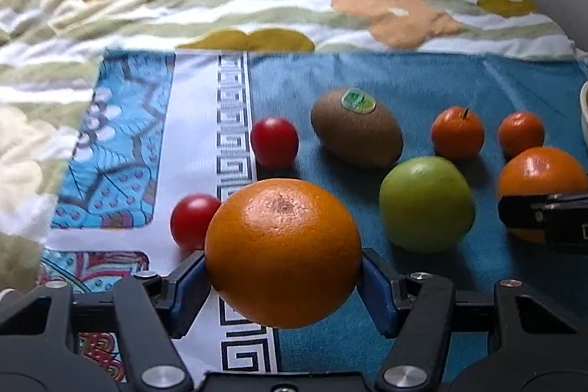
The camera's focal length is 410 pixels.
1. Using only one horizontal arrow key, which one, right or left, walks a crosshair from the orange located at (284, 247) onto the apple located at (427, 205)?
right
2. Suppose a robot must pull the apple located at (427, 205), not push it, so it lines up with the image centre. Which side of the apple located at (427, 205) should the gripper hold, left or right?
left
3. With depth measured from the camera, does `depth(the orange located at (284, 247)) > depth(the apple located at (427, 205))` hold?
no
